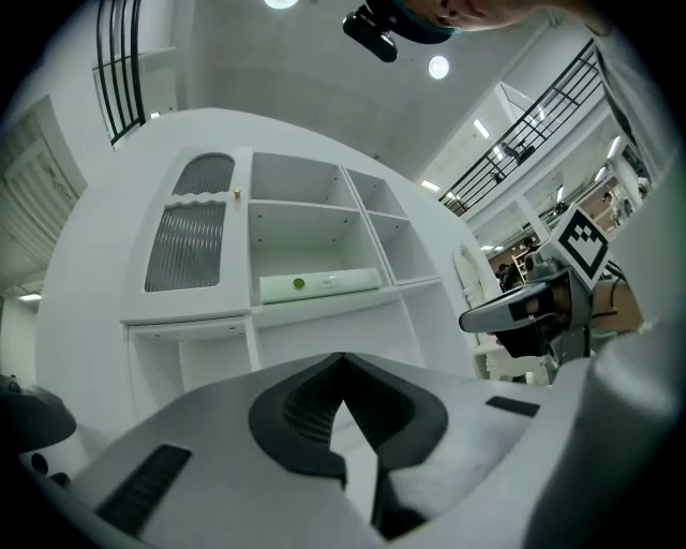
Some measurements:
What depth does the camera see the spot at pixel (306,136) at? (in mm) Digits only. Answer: 1272
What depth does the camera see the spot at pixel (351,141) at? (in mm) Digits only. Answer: 3852
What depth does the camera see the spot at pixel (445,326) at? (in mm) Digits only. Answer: 613
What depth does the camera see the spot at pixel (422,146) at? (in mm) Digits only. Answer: 3656
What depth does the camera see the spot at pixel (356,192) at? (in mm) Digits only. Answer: 640
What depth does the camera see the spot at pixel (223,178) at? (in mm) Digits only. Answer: 393
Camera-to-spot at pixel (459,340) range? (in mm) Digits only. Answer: 554
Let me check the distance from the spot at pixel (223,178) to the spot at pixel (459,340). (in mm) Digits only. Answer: 1035
